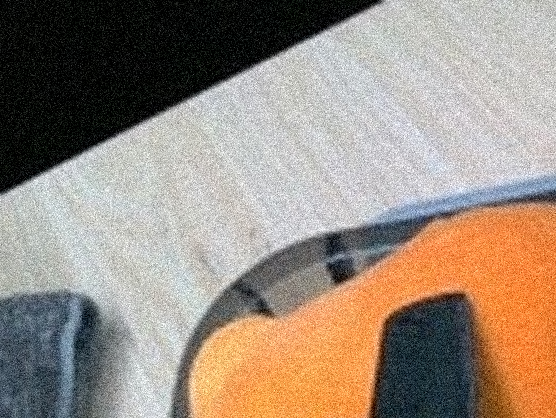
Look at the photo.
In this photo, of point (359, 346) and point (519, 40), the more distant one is point (519, 40).
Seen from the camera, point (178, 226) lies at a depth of 451 millimeters.
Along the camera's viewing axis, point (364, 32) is 518 millimeters out.
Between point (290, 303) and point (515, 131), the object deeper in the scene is point (515, 131).
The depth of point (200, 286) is 419 millimeters.
